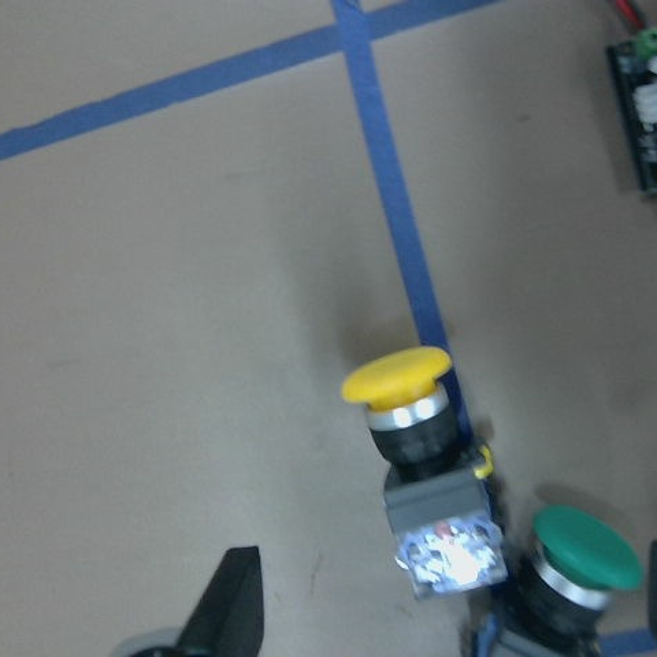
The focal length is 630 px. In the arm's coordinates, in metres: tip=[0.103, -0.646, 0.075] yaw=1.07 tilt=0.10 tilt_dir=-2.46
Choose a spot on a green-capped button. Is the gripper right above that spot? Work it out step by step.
Green-capped button: at (583, 548)
Spot straight below the gripper: (453, 492)
Error right in the image ≈ 0.042 m
Error up in the image ≈ -0.019 m
Image right, in the arm's axes = (cos(yaw), sin(yaw)) = (cos(1.07), sin(1.07)) = (0.480, 0.877)
Image up, in the arm's axes = (-sin(yaw), cos(yaw)) = (-0.877, 0.480)
Move = error right × image right + error up × image up = 0.042 × (0.480, 0.877) + (-0.019) × (-0.877, 0.480) = (0.037, 0.028) m
Goal = tip + move = (0.103, -0.646) + (0.037, 0.028) = (0.140, -0.618) m
Distance to move = √(0.037² + 0.028²) = 0.046 m
Lined up (within 0.02 m)? 0.046 ≥ 0.02, so no
